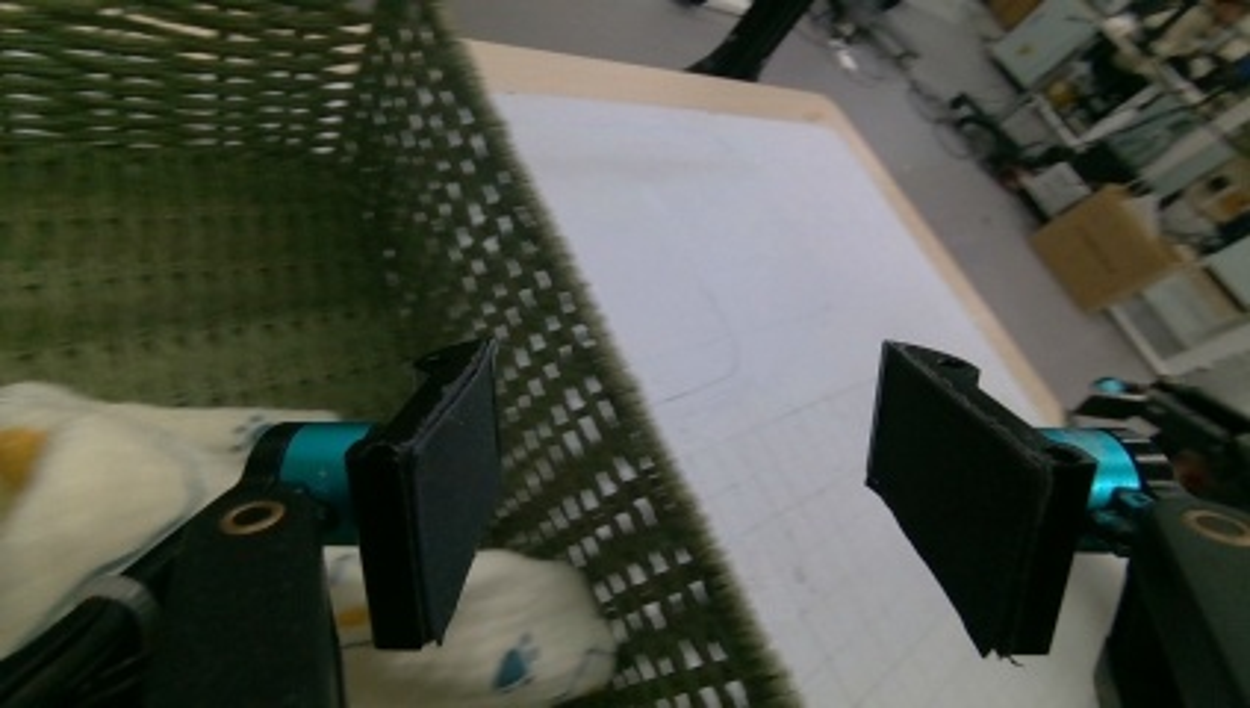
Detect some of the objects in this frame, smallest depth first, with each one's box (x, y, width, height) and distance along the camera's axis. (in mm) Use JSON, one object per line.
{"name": "green woven basket", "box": [0, 0, 796, 705], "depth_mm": 261}
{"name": "brown cardboard box", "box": [1032, 186, 153, 124], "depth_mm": 2659}

